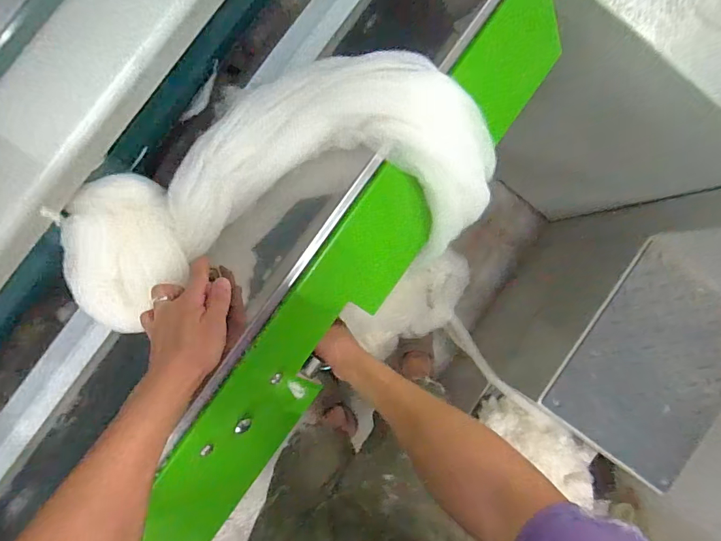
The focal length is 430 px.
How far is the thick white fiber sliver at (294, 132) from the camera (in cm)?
47.8
